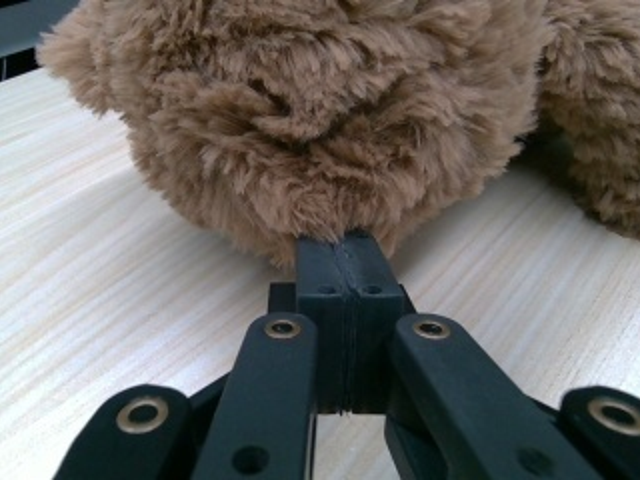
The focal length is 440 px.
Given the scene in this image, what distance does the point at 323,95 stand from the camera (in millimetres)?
95

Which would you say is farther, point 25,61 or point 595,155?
point 25,61

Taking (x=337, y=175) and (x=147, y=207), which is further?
(x=147, y=207)

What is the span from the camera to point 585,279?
0.157 meters

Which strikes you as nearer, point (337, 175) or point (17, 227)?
point (337, 175)

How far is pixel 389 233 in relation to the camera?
0.418 feet

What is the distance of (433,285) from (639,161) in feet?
0.272

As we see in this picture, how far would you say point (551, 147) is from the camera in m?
0.216

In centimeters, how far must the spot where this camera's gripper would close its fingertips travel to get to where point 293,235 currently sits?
1.4

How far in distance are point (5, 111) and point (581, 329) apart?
0.362 m

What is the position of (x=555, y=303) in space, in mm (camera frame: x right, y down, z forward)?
(79, 21, 150)

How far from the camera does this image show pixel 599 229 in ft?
0.572

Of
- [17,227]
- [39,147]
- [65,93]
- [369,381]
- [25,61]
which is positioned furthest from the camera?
[25,61]

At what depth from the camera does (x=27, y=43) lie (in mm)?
1619

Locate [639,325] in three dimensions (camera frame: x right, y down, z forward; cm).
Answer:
(10.1, 2.7, 14.3)

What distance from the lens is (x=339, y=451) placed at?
0.388 ft

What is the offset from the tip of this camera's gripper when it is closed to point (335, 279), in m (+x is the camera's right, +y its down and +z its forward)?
(0.000, 0.000, -0.026)

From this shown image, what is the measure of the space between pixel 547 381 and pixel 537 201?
8.6 cm

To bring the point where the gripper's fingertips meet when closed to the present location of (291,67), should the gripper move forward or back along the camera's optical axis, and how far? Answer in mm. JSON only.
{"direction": "back", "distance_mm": 20}

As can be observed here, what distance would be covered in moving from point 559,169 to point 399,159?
133mm

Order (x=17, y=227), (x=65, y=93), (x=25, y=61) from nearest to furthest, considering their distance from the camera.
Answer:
(x=17, y=227) < (x=65, y=93) < (x=25, y=61)

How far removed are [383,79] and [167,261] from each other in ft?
0.390

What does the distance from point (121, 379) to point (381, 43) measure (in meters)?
0.125

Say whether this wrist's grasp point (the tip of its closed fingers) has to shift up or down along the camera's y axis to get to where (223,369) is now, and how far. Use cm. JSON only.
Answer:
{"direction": "down", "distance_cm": 3.4}

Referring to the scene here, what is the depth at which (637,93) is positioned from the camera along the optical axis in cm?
14.7

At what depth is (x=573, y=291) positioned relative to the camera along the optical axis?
15.4 cm

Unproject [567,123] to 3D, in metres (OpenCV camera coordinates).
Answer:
(0.093, -0.044, 0.169)
